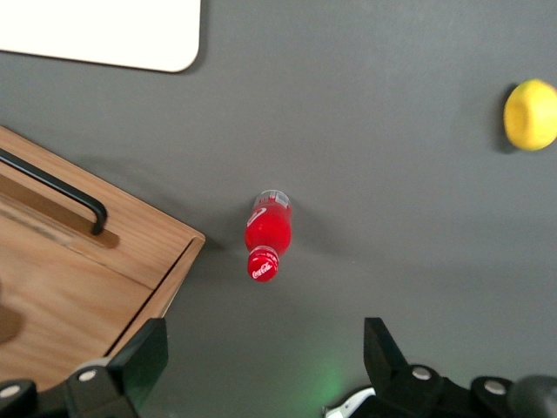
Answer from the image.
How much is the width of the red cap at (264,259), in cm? about 2.6 cm
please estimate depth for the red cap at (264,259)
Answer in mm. about 298 mm
